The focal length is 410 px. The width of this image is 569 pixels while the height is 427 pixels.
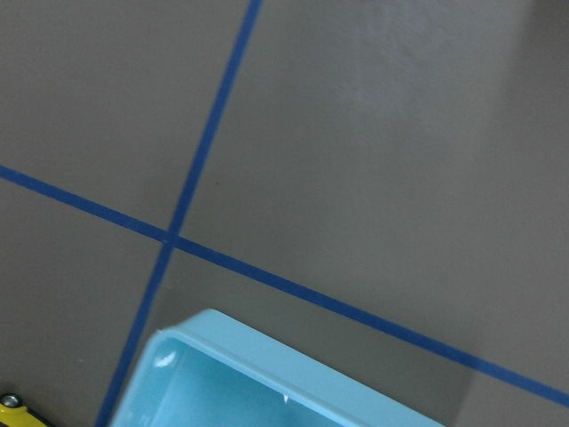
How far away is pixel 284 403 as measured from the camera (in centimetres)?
33.4

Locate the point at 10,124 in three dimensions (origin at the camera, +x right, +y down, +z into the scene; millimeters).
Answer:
(-234, -75, 348)

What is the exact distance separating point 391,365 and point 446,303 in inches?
2.64

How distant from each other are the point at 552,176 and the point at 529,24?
0.126 meters

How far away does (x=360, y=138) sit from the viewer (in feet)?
1.104

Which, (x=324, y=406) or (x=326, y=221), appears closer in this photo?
(x=324, y=406)

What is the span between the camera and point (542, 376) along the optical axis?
332 millimetres

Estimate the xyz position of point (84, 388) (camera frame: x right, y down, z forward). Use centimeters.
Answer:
(-16.5, 14.5, 33.7)

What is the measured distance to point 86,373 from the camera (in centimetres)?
33.7

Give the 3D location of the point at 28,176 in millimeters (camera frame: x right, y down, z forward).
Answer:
(-218, -30, 347)

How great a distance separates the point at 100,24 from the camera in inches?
13.65

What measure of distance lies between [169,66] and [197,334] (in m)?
0.219

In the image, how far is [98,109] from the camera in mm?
347

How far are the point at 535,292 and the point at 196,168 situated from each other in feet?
0.968

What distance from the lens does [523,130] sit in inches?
13.07

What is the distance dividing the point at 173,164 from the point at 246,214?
75 millimetres

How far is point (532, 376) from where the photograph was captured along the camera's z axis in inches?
13.07

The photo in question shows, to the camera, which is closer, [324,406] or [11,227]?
[324,406]

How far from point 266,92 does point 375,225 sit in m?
0.142

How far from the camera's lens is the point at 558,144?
33.1 centimetres

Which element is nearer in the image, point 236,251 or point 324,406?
point 324,406
